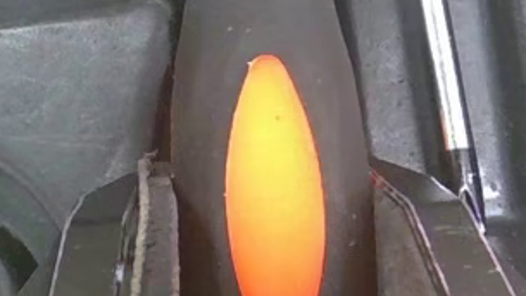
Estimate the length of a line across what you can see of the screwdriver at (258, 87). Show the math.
Physical size ≈ 2.5 cm
Edge pixels: (173, 92), (354, 82)
Apparent size = √((354 - 173)² + (92 - 82)²) = 181 px
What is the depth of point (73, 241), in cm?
7.3
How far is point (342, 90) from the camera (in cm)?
9.0
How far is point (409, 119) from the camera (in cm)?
10.7
